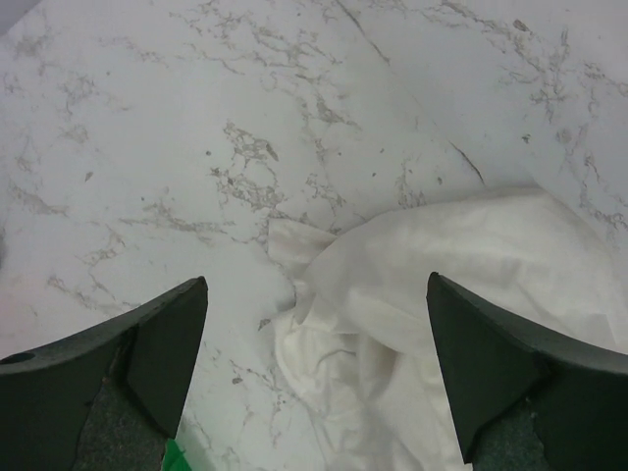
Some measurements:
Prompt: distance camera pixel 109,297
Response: Close to 38.0cm.

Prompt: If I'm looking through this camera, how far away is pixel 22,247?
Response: 38.8cm.

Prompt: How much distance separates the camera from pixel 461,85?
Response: I'd say 34.6cm.

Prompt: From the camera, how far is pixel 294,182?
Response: I'd estimate 36.1cm.

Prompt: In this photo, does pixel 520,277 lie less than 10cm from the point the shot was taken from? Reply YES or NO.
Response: NO

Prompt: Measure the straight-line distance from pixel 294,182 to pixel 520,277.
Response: Roughly 21.1cm in a straight line.

